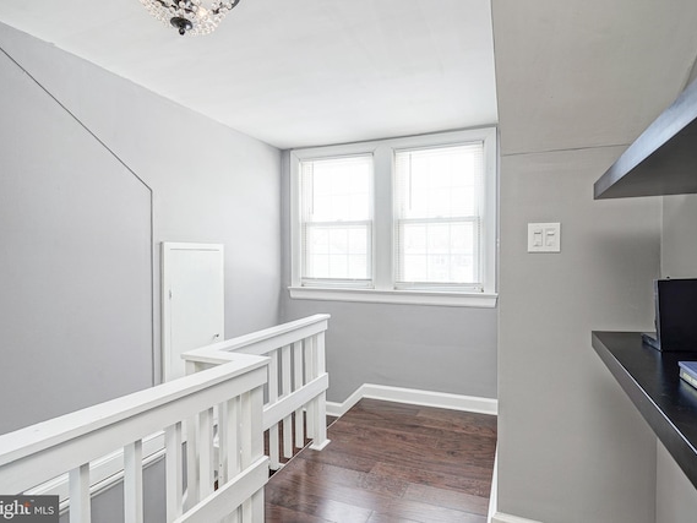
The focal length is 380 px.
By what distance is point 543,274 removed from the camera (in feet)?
4.95

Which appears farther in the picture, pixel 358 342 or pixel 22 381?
pixel 358 342

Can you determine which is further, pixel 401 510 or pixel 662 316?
pixel 401 510

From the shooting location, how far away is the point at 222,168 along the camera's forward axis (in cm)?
329

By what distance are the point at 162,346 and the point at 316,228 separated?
186 cm

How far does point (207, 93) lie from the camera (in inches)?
105

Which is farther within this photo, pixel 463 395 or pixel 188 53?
pixel 463 395

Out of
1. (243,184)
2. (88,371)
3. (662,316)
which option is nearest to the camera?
(662,316)

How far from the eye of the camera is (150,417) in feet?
3.50

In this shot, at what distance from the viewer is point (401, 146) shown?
3521mm

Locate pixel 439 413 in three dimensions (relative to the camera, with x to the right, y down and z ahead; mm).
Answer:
(766, 1279, 3142)

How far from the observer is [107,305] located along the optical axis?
2370 millimetres

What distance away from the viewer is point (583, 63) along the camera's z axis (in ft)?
4.12

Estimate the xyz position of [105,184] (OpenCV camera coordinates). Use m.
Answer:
(-1.48, -0.47, 2.38)

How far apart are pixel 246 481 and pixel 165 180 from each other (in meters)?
2.15

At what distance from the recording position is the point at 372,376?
3604 mm

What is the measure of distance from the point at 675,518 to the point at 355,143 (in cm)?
339

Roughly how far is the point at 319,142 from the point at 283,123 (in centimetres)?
59

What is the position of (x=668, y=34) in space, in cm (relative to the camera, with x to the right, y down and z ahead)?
(100, -71, 113)

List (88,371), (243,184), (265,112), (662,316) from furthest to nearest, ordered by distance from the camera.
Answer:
(243,184) → (265,112) → (88,371) → (662,316)

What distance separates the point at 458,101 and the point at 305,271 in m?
2.23

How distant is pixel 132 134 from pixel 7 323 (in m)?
1.32

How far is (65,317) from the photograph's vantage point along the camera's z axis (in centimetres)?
216
